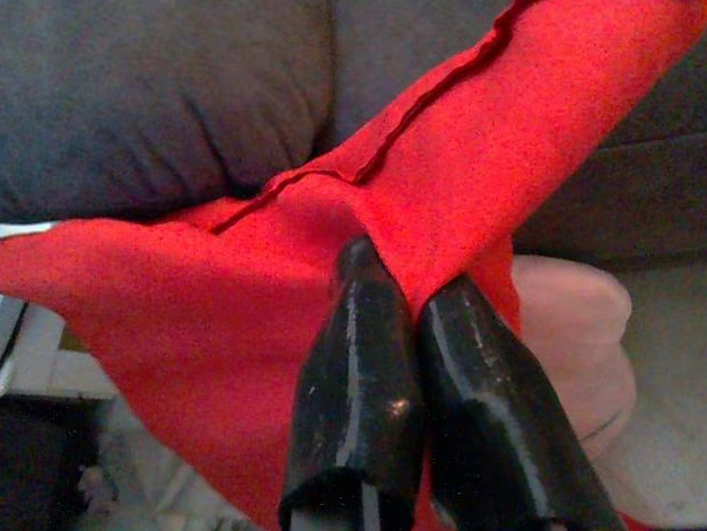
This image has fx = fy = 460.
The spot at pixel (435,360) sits 6.4 centimeters from the camera.
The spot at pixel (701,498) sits 45.4 centimeters from the camera.
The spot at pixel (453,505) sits 6.0 centimeters from the camera.
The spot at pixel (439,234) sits 7.6 centimeters from the camera.
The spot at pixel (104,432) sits 91.0 centimeters from the camera.
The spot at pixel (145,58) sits 19.5 centimeters from the camera.
